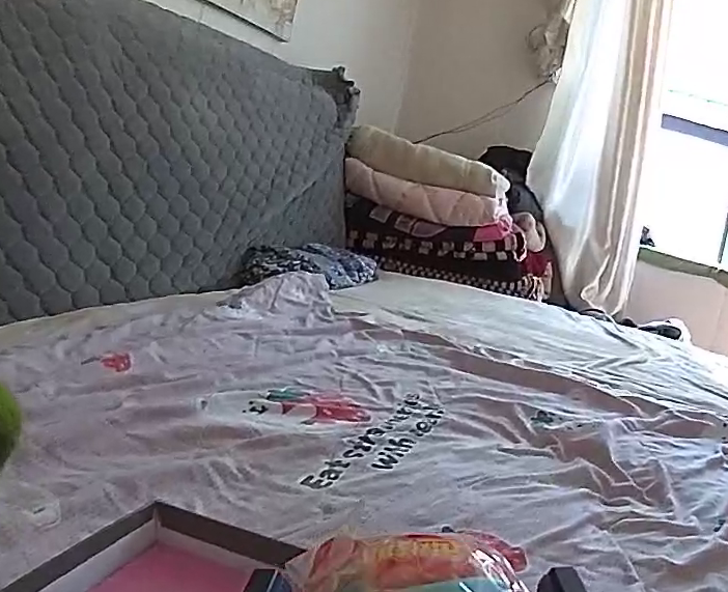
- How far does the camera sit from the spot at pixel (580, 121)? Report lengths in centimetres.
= 252.4
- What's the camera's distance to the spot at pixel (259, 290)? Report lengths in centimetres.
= 103.6
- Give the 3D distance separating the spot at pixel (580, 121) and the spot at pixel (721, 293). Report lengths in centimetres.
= 99.1
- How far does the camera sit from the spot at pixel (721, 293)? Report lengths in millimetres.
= 2545
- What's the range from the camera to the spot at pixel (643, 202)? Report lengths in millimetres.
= 2518
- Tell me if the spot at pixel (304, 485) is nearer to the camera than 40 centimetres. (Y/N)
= N
